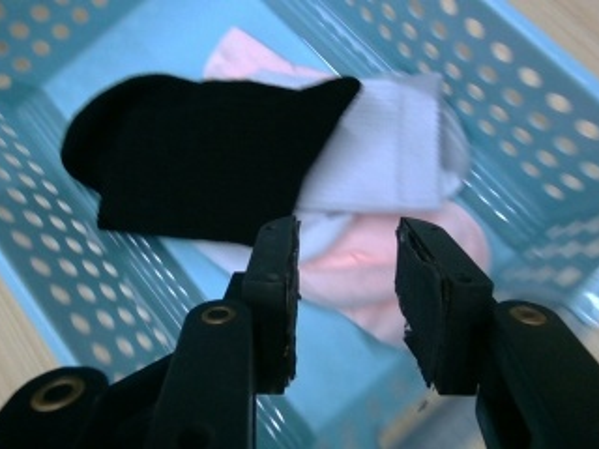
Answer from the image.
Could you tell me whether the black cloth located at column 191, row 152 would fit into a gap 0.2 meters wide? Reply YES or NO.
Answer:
YES
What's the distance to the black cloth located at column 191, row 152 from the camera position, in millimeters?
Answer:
197 millimeters
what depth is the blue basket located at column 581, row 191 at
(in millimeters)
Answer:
181 millimeters
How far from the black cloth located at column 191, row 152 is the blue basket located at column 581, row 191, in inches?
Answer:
7.1 inches
